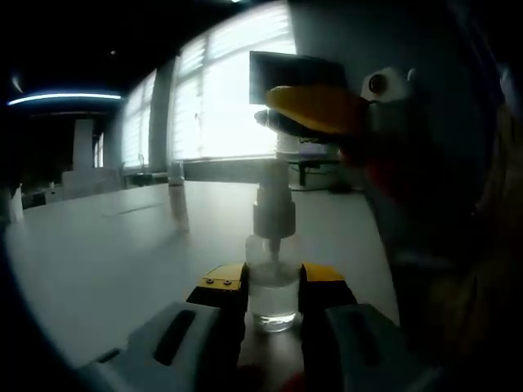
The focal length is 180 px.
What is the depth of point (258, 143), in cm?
144.7
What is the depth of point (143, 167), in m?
2.387
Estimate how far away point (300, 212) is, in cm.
39.0
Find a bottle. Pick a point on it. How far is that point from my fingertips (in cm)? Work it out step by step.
Where the fingertips would meet: at (263, 256), depth ≈ 12.4 cm
Bottle: at (273, 248), depth ≈ 8.6 cm
Forward = object depth - fingertip depth = 8.6 - 12.4 = -3.8 cm
Right of the fingertips ≈ 0.6 cm
Down from the fingertips ≈ -2.0 cm
Total distance = √(forward² + right² + down²) = √((-3.8)² + 0.6² + (-2.0)²) = 4.3 cm
